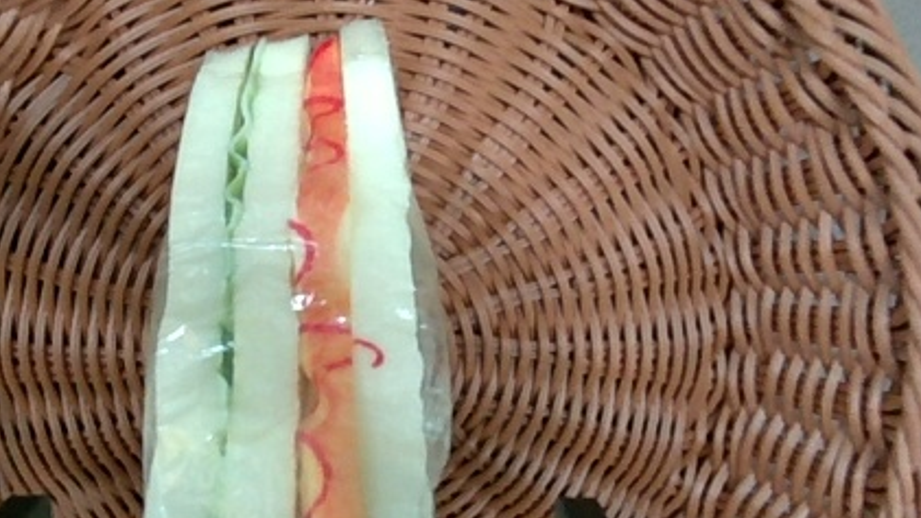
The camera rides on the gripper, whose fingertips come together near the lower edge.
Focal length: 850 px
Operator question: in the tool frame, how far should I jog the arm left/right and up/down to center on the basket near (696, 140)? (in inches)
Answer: It's 3.9 inches to the right and 2.7 inches up.
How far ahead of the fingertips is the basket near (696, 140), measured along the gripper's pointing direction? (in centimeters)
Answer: 7.5 centimeters or so.
